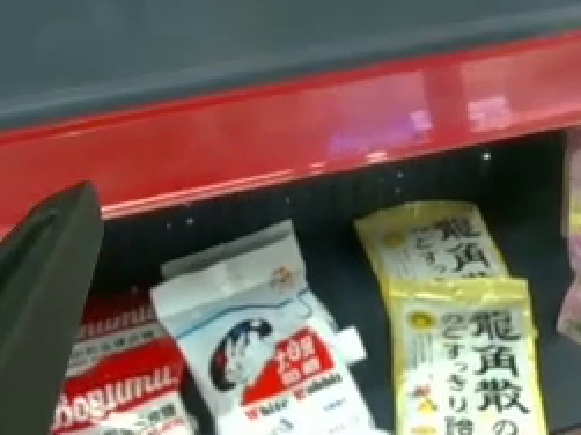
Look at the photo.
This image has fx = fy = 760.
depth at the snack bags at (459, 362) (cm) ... 65.5
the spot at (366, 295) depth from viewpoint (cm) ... 73.9
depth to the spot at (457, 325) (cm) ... 68.6
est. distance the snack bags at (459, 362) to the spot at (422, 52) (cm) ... 40.9
